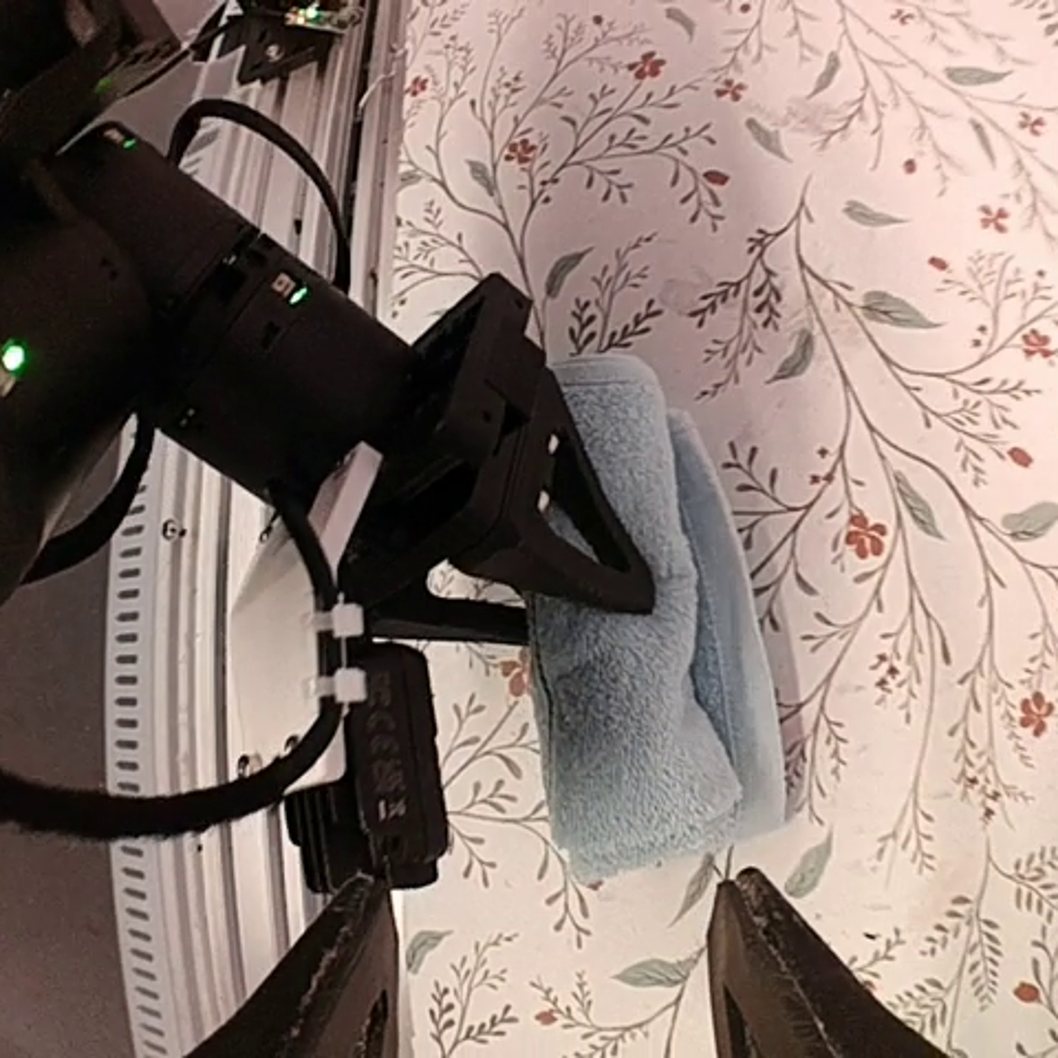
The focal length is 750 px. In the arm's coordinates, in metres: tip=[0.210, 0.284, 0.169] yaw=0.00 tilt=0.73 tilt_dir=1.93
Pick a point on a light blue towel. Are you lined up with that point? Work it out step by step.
Light blue towel: pixel (651, 699)
Spot straight below the gripper: (676, 799)
Offset right in the image ≈ -0.007 m
Offset up in the image ≈ 0.028 m
Image right, in the arm's axes = (cos(yaw), sin(yaw)) = (cos(0.00), sin(0.00)) = (1.000, 0.000)
Image up, in the arm's axes = (-sin(yaw), cos(yaw)) = (0.000, 1.000)
Move = offset right · image right + offset up · image up = -0.007 · (1.000, 0.000) + 0.028 · (0.000, 1.000) = (-0.007, 0.028) m
Target = tip + move = (0.210, 0.284) + (-0.007, 0.028) = (0.203, 0.312) m
Length of the move = √((-0.007)² + 0.028²) = 0.029 m
Lined up (within 0.02 m)? 0.029 ≥ 0.02, so no
